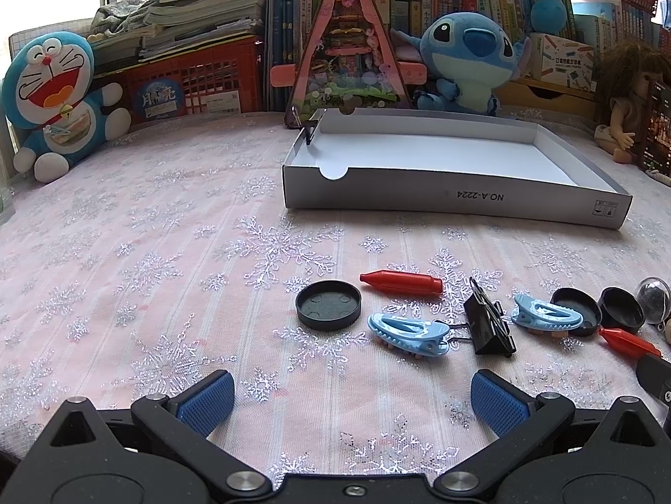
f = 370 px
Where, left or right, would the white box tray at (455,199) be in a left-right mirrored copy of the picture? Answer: left
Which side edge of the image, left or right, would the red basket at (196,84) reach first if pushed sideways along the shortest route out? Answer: left
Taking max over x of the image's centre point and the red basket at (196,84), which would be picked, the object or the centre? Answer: the centre
